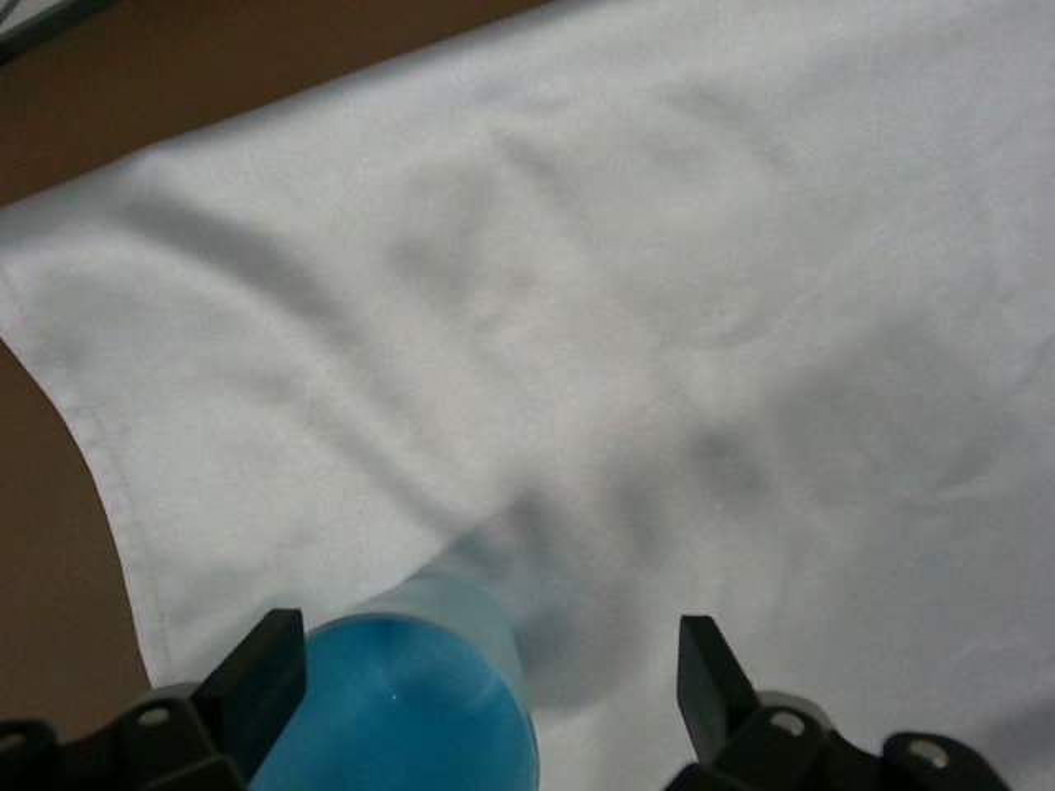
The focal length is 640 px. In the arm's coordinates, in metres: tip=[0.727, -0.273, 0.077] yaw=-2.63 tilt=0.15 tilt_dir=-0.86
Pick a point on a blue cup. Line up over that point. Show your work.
Blue cup: at (412, 707)
Spot straight below the gripper: (512, 581)
Gap right in the image: about -0.037 m
Gap up in the image: about -0.046 m
Image right, in the arm's axes = (cos(yaw), sin(yaw)) = (cos(-2.63), sin(-2.63)) = (-0.872, -0.490)
Image up, in the arm's axes = (-sin(yaw), cos(yaw)) = (0.490, -0.872)
Move = gap right * image right + gap up * image up = -0.037 * (-0.872, -0.490) + (-0.046) * (0.490, -0.872) = (0.010, 0.058) m
Target = tip + move = (0.727, -0.273) + (0.010, 0.058) = (0.737, -0.215) m
Length of the move = sqrt(0.010^2 + 0.058^2) = 0.059 m
Lined up before the move (within 0.02 m)? 0.059 >= 0.02, so no
